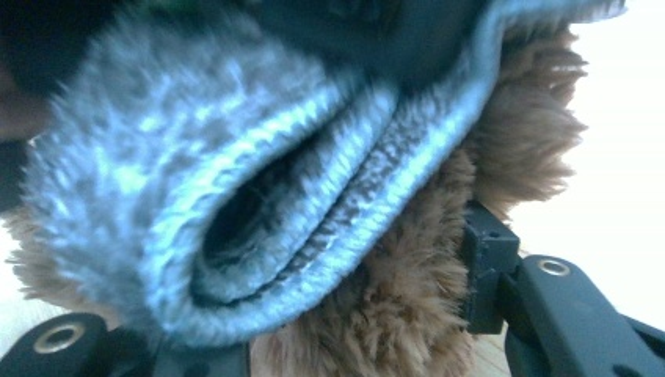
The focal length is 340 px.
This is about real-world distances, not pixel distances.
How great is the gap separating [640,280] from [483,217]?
0.322 ft

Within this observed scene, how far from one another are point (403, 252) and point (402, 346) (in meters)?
0.020

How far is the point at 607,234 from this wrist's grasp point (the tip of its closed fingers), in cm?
11.4

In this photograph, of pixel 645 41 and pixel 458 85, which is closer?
pixel 458 85

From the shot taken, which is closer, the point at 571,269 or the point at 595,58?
the point at 571,269

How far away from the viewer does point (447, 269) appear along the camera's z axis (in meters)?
0.075

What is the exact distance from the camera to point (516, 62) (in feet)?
0.253

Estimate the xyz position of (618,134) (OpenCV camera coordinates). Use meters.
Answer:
(0.159, -0.030, 0.188)

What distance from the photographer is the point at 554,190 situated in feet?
0.262

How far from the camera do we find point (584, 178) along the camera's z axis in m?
0.170

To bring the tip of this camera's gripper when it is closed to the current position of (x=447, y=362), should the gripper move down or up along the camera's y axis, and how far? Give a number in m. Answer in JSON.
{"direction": "down", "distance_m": 0.033}

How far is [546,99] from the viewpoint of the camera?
0.254ft

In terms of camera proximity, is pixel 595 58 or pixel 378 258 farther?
pixel 595 58

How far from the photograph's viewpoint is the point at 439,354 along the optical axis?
7.5cm

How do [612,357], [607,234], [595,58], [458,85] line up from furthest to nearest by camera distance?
[595,58]
[607,234]
[458,85]
[612,357]

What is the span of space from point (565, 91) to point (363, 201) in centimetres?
5.5

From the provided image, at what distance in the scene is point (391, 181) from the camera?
0.236ft

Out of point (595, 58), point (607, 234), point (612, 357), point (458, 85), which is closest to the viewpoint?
point (612, 357)

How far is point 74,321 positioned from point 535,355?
0.261ft

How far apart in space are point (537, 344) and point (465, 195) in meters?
0.032

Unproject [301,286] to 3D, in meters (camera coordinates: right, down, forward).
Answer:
(-0.006, 0.020, 0.071)

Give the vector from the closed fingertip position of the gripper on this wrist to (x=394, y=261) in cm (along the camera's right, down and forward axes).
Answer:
(0.5, 0.9, -3.8)

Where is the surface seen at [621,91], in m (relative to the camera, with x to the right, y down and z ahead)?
(0.186, -0.062, 0.217)

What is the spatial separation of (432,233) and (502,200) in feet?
0.077

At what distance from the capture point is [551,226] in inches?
6.07

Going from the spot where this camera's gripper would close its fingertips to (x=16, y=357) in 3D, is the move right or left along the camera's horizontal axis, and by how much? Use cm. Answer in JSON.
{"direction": "left", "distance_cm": 5.4}

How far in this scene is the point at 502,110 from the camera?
0.078 metres
